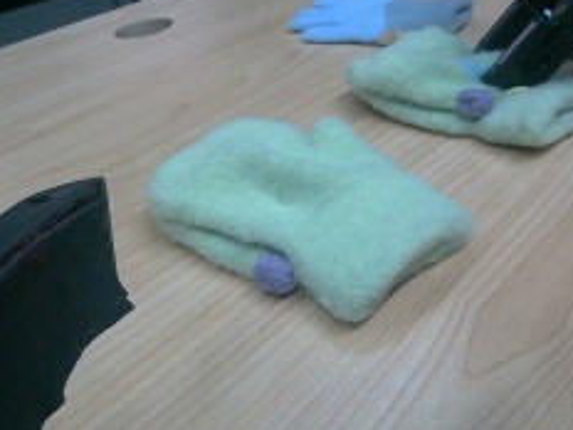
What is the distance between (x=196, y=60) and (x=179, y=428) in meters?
0.281

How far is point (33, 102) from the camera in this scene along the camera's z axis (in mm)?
356

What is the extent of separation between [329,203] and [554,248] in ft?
0.259

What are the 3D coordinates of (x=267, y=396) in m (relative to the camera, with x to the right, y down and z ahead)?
(-0.005, 0.050, 0.153)

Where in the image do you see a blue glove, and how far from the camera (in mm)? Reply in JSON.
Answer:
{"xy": [369, 8], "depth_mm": 378}

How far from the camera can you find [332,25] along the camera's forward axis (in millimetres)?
370

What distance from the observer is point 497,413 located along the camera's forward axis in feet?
0.449

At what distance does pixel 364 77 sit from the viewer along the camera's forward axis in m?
0.260

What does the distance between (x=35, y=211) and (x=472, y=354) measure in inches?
4.78

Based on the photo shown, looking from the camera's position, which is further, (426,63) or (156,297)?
(426,63)

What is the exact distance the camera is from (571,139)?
22.8cm

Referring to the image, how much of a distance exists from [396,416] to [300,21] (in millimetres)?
319

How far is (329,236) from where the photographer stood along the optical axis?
0.177 metres

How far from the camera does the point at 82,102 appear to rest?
1.129 feet

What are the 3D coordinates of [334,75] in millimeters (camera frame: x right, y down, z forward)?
(30, -85, 320)

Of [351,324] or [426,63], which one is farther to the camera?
[426,63]

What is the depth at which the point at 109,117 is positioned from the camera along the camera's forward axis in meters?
0.319

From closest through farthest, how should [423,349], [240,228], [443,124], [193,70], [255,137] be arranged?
[423,349] < [240,228] < [255,137] < [443,124] < [193,70]
